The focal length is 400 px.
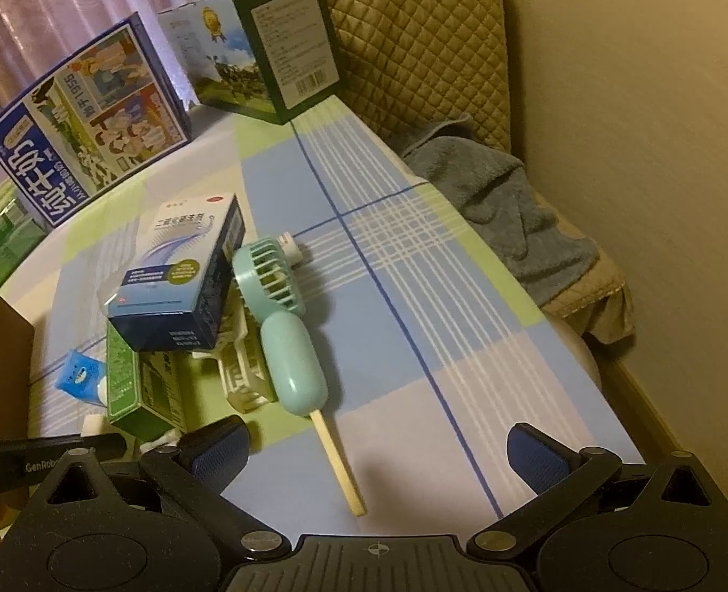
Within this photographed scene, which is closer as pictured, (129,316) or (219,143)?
(129,316)

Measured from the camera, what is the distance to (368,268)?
0.317 m

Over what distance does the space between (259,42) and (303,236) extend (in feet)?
0.867

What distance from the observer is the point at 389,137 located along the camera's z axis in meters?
0.736

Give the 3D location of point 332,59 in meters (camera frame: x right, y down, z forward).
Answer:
(-0.047, -0.329, 0.481)

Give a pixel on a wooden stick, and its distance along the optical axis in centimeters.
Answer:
(338, 463), 22.0 centimeters

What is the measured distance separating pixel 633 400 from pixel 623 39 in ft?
2.740

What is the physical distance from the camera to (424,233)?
327 mm

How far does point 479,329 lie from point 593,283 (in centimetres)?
49.1

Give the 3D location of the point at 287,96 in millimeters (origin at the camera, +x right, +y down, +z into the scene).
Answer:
(-101, -261, 468)

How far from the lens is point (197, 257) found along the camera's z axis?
0.240 metres

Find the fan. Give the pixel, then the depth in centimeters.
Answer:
(283, 323), 25.5 centimeters

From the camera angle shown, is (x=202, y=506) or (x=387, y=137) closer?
(x=202, y=506)

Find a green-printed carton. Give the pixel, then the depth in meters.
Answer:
[262,45], 0.401 meters

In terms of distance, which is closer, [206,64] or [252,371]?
[252,371]

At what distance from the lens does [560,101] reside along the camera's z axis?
27.48 inches

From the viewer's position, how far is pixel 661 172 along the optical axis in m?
0.541

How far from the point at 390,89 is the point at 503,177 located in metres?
0.265

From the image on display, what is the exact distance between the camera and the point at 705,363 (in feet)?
1.906

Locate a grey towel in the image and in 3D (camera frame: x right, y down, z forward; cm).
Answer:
(497, 205), at (23.5, -16.3, 67.1)

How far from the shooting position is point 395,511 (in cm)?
20.2
